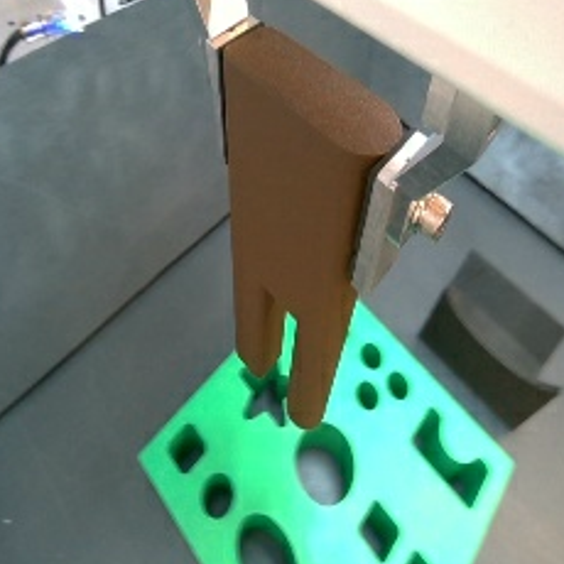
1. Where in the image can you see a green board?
(494, 489)
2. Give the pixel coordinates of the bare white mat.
No bare white mat visible.
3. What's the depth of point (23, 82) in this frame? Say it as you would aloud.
Fourteen inches.
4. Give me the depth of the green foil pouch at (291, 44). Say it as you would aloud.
Not in the image.
